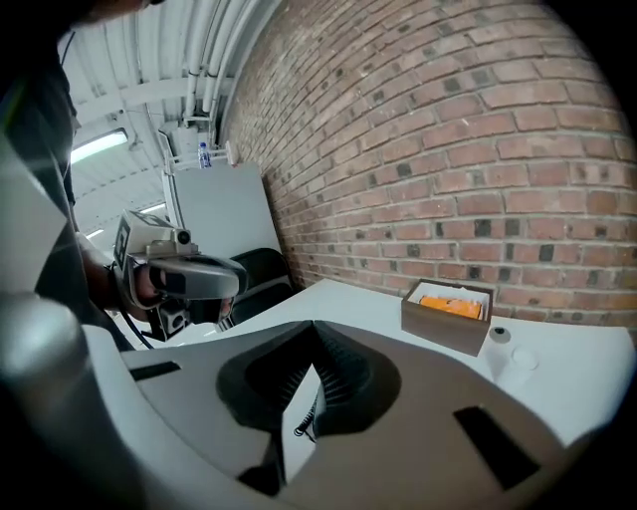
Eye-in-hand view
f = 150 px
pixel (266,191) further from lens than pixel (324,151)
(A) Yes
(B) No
(A)
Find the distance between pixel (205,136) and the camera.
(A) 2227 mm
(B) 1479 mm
(B)
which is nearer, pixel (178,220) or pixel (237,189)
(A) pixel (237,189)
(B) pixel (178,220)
(B)
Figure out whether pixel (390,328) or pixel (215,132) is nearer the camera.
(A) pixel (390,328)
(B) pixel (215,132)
(A)
